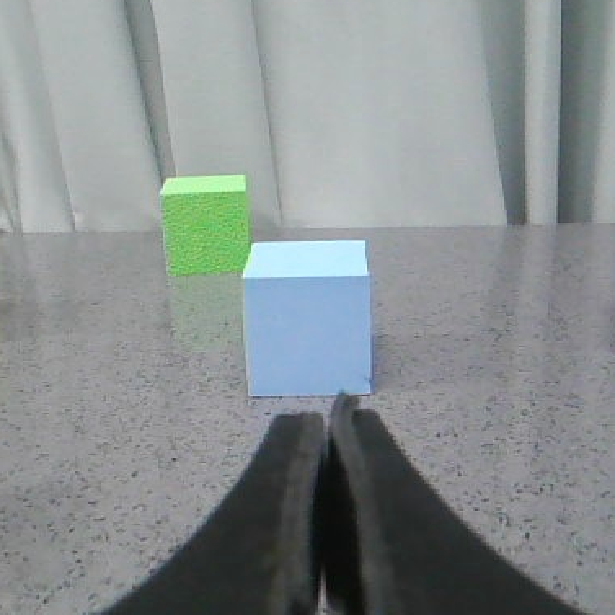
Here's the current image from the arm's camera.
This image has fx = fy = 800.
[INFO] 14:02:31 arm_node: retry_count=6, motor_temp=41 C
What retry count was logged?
The logged retry count was 6.
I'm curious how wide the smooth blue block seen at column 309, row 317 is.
Somewhere near 6 cm.
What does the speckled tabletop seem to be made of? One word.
Stone
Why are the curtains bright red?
They aren't red; they're pale grey.
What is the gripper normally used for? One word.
Grasping
